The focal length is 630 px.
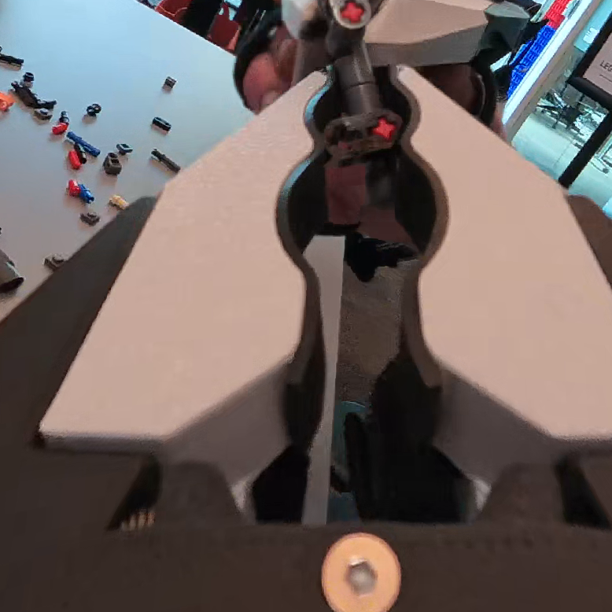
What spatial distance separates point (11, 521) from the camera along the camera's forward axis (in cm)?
6.6

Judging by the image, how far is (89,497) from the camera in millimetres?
67

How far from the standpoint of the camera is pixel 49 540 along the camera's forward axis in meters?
0.065

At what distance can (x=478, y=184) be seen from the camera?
93mm

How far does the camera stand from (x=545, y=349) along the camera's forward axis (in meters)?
0.073

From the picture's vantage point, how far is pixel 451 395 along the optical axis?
72 mm

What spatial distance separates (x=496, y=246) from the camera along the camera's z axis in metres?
0.084

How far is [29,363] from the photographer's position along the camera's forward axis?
7.7 cm

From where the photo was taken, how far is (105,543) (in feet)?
0.196
